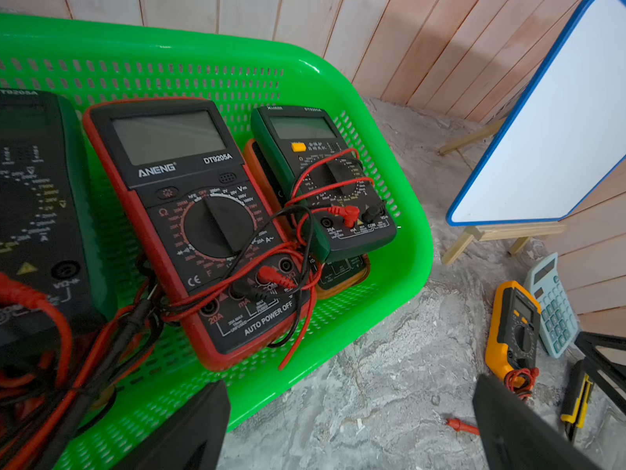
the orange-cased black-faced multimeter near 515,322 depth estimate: 15 in
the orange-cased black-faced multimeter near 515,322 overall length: 5 in
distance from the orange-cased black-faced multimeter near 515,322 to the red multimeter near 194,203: 17 in
